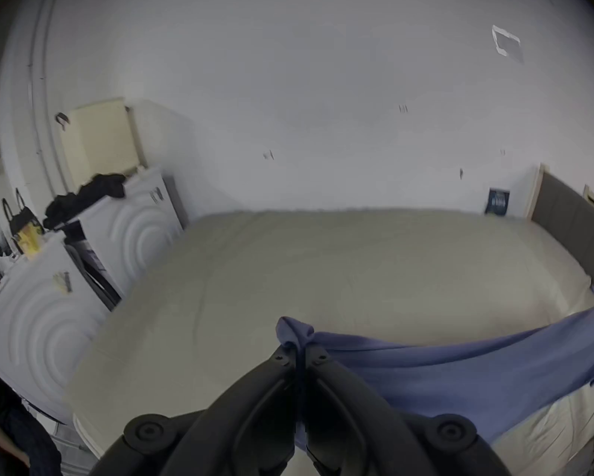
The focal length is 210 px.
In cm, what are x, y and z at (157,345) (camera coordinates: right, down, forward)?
(-40.6, 30.1, 47.1)

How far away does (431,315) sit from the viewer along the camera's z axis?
0.464m

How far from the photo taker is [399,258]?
26.76 inches

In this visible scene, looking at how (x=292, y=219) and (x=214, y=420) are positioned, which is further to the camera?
(x=292, y=219)

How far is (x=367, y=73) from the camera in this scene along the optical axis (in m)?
0.710

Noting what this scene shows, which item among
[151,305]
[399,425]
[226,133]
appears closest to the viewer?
[399,425]

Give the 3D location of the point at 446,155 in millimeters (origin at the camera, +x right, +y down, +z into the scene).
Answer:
(714, -412, 810)

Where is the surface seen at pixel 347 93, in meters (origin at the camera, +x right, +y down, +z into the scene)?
(0.218, -0.635, 0.779)

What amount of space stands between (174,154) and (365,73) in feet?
3.599

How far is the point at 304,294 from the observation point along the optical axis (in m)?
0.599

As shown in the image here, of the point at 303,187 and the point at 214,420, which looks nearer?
the point at 214,420

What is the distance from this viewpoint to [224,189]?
1.148m

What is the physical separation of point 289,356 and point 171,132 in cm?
134.4

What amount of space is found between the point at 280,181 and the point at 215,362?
873 mm

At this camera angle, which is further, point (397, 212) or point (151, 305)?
point (397, 212)

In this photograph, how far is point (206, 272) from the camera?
2.404 ft

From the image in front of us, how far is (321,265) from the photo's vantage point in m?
0.699

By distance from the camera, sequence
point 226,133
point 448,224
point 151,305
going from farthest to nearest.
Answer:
1. point 226,133
2. point 448,224
3. point 151,305

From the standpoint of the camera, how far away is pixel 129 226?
0.756m

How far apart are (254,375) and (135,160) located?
134.7 centimetres

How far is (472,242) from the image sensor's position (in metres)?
0.694

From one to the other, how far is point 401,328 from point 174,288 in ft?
2.441

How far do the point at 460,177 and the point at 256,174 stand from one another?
105.8cm
